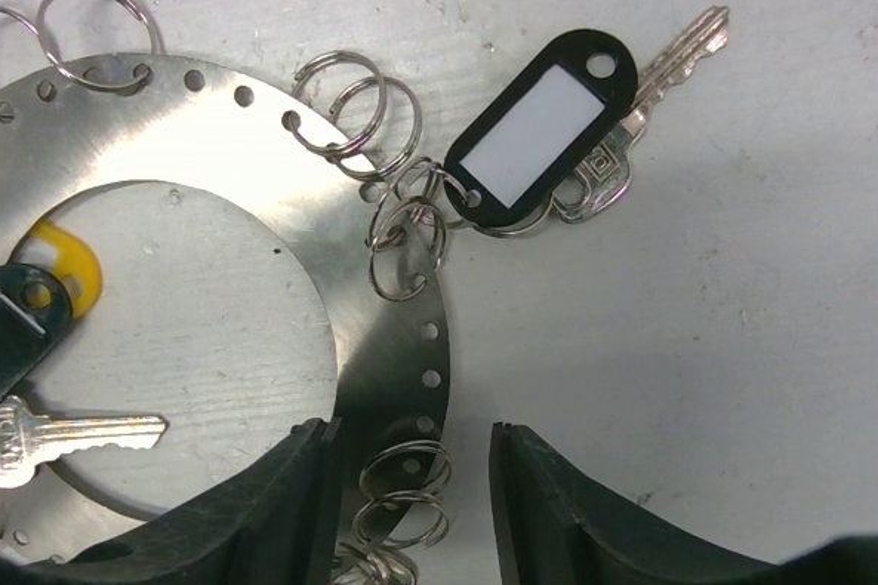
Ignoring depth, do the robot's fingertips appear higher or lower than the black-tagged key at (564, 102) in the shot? lower
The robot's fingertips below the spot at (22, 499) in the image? no
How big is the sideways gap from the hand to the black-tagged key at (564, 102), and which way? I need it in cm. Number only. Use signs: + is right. +3.2
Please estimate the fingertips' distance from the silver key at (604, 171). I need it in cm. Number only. 7.2
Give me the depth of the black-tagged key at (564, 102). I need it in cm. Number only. 13.5
